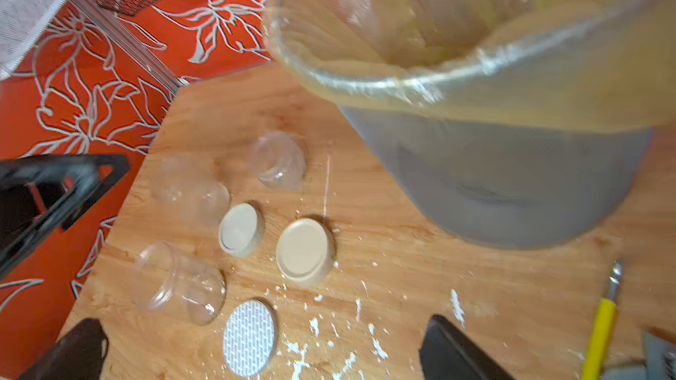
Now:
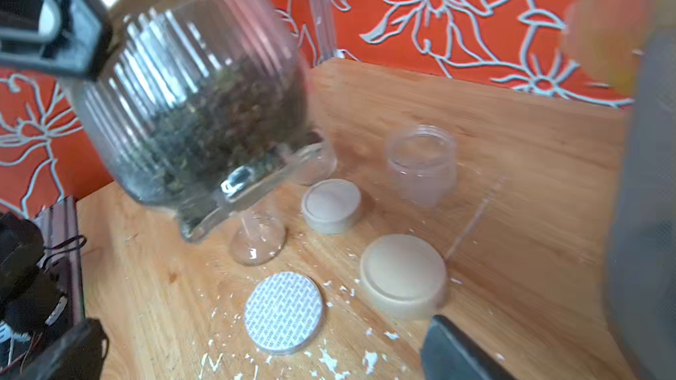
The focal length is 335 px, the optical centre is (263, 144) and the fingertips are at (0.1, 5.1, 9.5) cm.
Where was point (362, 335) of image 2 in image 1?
[303, 312]
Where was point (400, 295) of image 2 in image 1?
[310, 268]
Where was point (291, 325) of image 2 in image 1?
[259, 344]
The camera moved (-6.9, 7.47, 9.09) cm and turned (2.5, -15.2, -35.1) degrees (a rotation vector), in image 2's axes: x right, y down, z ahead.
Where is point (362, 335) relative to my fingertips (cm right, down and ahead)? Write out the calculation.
In image 1: (303, 312)
Lens distortion: small, but non-square pixels can throw off triangulation
Depth by eye ~ 31.7 cm
Right of the camera ~ 9.4 cm
Down from the camera ~ 16.9 cm
Offset = (right, down, depth) - fingertips = (9.4, 16.9, 31.7) - (0.1, 5.1, 9.5) = (9.3, 11.8, 22.2) cm
Would the fingertips close on that exact spot? no
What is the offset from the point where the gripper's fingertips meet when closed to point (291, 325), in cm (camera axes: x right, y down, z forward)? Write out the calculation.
In image 1: (259, 344)
Lens distortion: small, but non-square pixels can throw off triangulation
Depth by eye ~ 33.5 cm
Right of the camera ~ 2.8 cm
Down from the camera ~ 16.9 cm
Offset = (right, down, depth) - fingertips = (2.8, 16.9, 33.5) - (0.1, 5.1, 9.5) = (2.7, 11.8, 24.0) cm
Would the fingertips close on that exact spot? no
